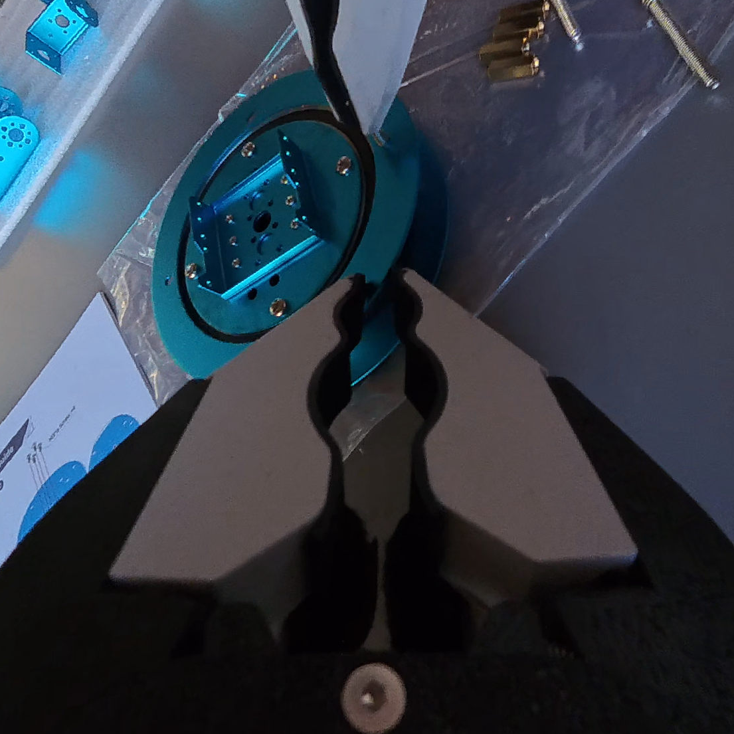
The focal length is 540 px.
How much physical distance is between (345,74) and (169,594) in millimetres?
128

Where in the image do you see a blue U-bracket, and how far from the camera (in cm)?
(258,227), 18.7 cm

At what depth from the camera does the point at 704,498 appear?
11.5cm

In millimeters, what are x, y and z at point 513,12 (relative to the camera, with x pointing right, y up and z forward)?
(48, 116, 163)

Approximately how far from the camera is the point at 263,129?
7.74 inches

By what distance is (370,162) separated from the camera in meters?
0.163

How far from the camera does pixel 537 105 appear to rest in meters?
0.157

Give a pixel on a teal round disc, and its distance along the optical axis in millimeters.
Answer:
(176, 241), 208 millimeters

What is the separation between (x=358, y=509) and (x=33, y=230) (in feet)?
0.958

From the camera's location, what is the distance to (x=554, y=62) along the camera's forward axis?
0.517 ft

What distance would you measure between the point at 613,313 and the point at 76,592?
12.4 centimetres

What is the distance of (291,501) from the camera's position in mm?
75

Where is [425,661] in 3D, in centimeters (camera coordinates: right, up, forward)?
(0.6, -2.9, 5.5)

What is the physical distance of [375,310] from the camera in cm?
15.4

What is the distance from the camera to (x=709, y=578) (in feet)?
0.212
